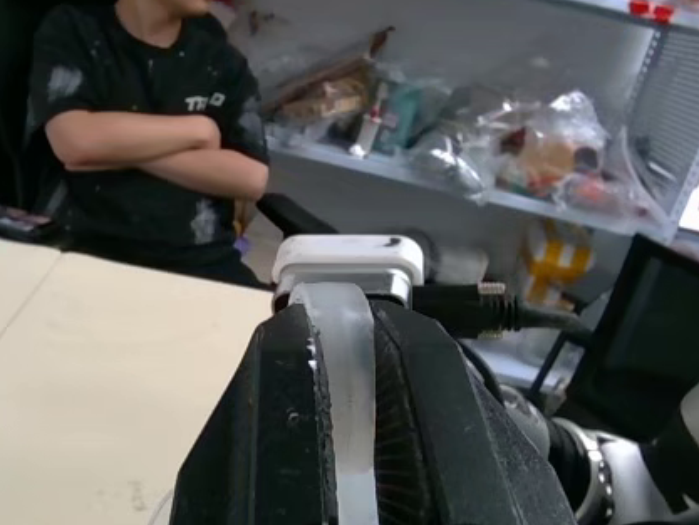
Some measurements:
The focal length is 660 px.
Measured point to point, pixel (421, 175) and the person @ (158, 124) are 709 mm apart.
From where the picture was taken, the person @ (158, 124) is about 1059 mm away.
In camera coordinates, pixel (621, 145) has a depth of 1619 mm.
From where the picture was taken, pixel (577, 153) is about 1584 mm away.
